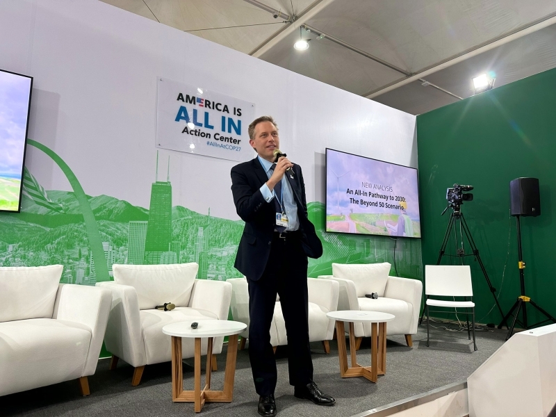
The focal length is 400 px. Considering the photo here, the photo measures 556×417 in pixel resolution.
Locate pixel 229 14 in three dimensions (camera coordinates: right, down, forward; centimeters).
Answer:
(-67, -271, 560)

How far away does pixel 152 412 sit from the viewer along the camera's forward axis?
6.97 feet

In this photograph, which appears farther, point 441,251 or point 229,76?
point 441,251

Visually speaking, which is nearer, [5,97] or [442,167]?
[5,97]

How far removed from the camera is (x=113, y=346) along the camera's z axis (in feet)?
9.32

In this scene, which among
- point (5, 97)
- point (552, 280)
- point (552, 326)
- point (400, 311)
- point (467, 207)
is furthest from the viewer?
point (467, 207)

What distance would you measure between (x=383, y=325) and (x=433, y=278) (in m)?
2.00

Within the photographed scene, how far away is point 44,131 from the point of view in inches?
124

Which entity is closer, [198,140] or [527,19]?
[198,140]

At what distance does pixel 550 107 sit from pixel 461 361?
10.8 feet

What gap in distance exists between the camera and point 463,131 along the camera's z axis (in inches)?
219

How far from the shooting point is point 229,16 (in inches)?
222

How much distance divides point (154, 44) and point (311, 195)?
7.58ft

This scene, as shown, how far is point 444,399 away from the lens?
2.25 m

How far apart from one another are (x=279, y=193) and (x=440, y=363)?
2.09m

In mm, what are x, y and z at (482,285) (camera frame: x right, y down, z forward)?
(2643, 992, 5188)

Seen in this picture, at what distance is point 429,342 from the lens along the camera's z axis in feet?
13.4

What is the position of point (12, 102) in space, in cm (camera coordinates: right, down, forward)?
(-197, -79, 299)

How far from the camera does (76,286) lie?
2672 millimetres

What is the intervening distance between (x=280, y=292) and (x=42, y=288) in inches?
65.7

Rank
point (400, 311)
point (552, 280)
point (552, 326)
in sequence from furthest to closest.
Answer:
point (552, 280), point (400, 311), point (552, 326)

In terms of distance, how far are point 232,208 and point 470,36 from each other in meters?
4.37

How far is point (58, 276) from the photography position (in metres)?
2.80
